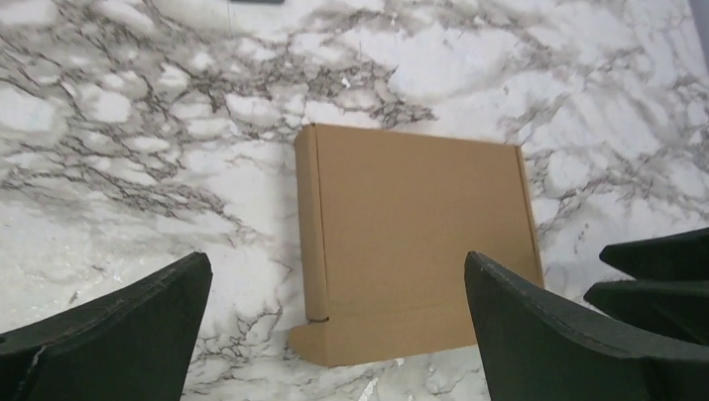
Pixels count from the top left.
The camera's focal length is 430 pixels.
Taking depth into account, the spot at column 282, row 218 and the spot at column 381, row 324 are 99 millimeters apart.
The spot at column 563, row 326 and the spot at column 40, row 79 sit about 301 millimeters from each other.
The distance from the spot at column 541, row 88 to the spot at column 201, row 144 is 365 millimeters.
